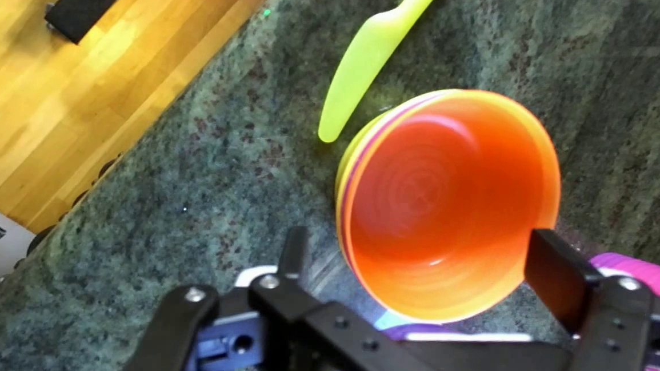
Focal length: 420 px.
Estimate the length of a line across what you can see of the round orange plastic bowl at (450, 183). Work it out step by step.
Physical size ≈ 12.0 cm
Edge pixels: (343, 250), (557, 164)
Size in pixels = √((557 - 343)² + (250 - 164)²) = 231 px
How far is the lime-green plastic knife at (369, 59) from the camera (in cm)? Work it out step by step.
Physical size ≈ 2.2 cm
Edge pixels: (349, 45), (381, 68)
Size in pixels = √((381 - 349)² + (68 - 45)²) = 39 px
Distance from the camera = focal length · physical size / size in pixels = 420 · 2.2 / 39 = 23.7 cm
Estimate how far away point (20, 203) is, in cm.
104.1
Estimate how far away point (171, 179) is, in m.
0.225
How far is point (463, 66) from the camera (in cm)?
25.5
